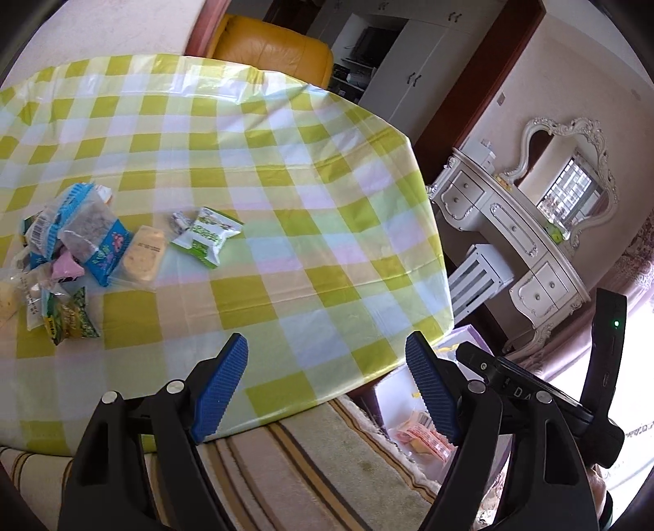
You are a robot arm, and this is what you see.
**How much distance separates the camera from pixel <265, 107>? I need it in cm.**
45.9 cm

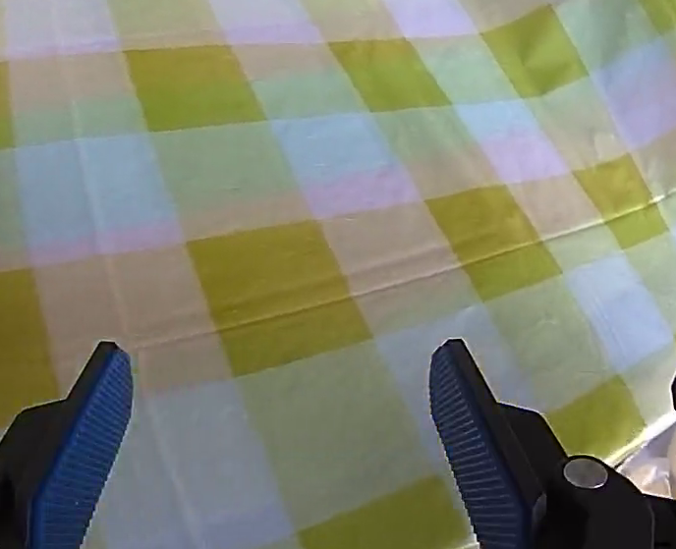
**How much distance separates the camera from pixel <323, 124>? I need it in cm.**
28.1 cm

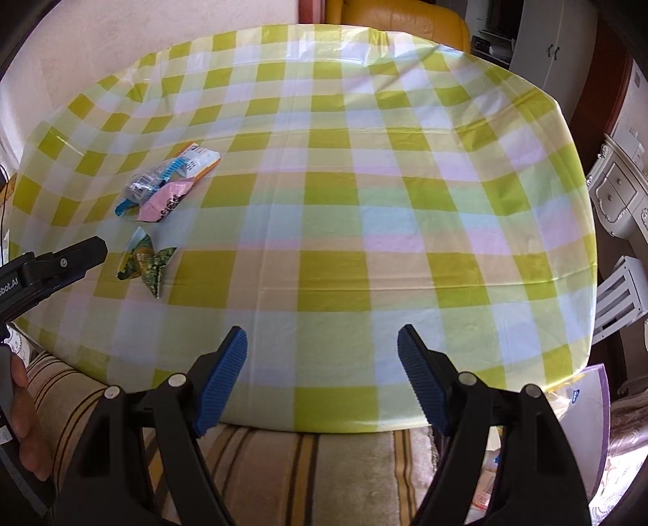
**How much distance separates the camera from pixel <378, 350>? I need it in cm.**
16.9 cm

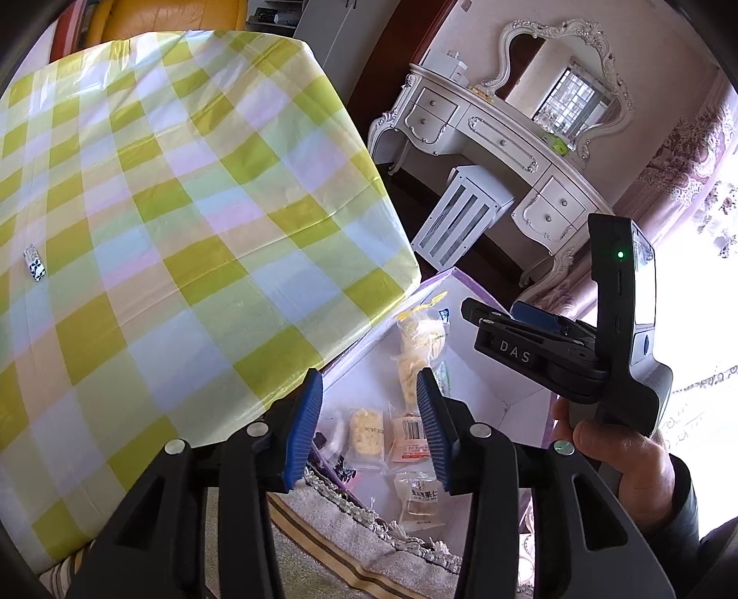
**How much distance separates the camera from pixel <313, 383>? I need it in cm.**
10.3 cm

